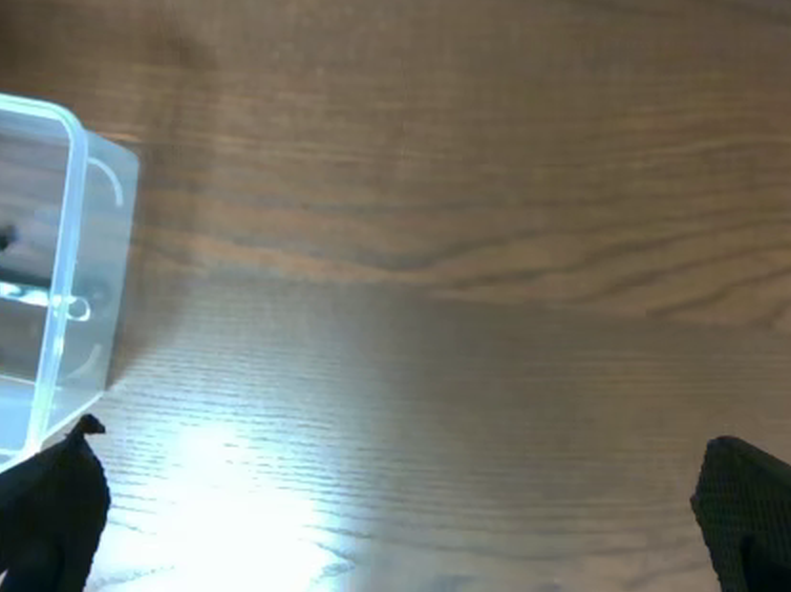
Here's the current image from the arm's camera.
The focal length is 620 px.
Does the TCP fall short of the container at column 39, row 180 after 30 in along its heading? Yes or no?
no
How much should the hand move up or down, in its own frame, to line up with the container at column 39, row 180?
1.8 in down
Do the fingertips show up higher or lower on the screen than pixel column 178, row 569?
higher
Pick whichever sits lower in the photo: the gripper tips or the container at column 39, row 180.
the gripper tips
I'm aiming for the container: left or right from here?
left
